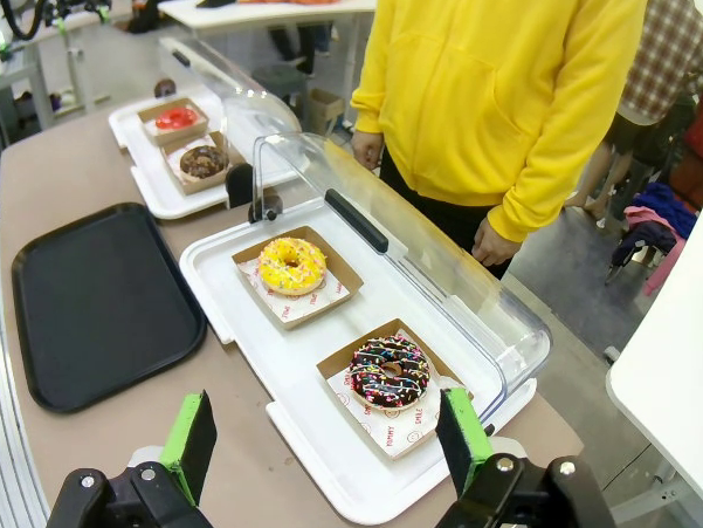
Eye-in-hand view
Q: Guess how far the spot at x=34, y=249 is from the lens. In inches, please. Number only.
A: 22.9
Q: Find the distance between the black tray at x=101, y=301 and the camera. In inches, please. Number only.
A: 21.1
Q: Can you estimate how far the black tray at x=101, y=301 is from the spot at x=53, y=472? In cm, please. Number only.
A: 25.6
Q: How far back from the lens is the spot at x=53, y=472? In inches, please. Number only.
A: 14.2
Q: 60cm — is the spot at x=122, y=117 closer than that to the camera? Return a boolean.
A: false
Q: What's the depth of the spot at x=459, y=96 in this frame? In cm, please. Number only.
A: 58.3
